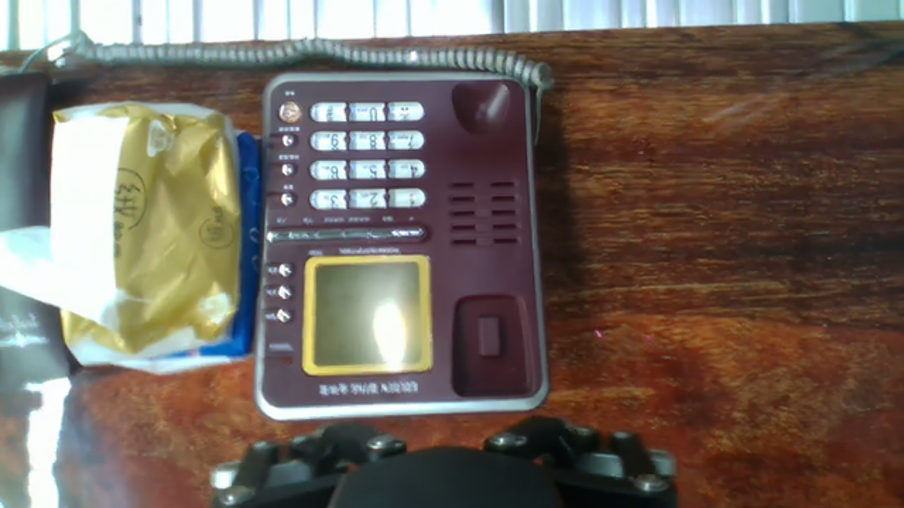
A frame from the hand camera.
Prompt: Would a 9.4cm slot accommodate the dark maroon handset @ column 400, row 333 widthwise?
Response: no

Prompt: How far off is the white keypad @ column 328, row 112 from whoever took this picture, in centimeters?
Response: 38.7cm

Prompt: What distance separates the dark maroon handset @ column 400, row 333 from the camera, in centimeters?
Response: 36.0cm

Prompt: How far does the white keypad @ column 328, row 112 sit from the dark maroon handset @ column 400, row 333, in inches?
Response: 5.6in

